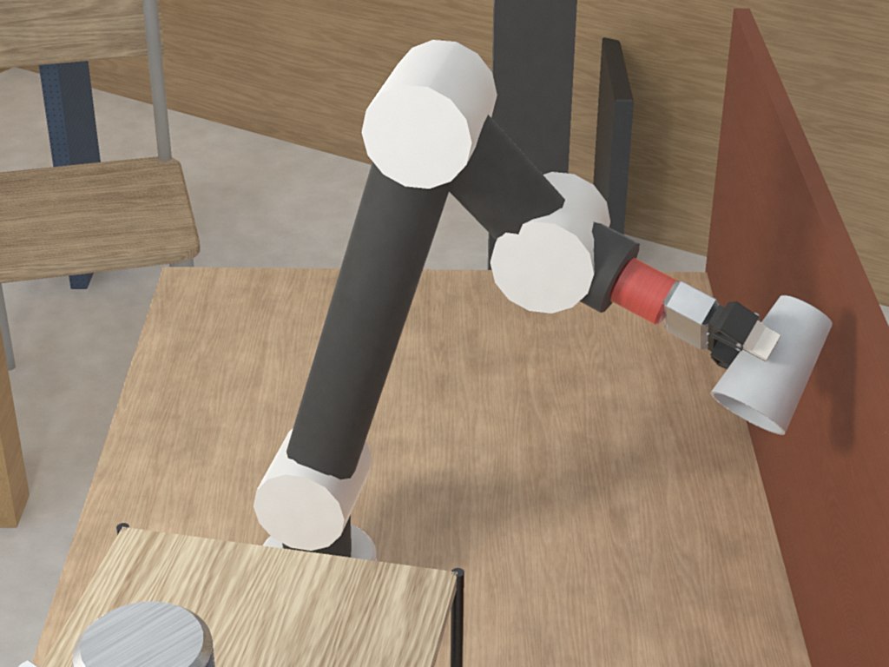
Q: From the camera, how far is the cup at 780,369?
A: 1.30m.
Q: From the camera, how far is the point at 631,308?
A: 1.35m.
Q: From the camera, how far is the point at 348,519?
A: 1.54m.
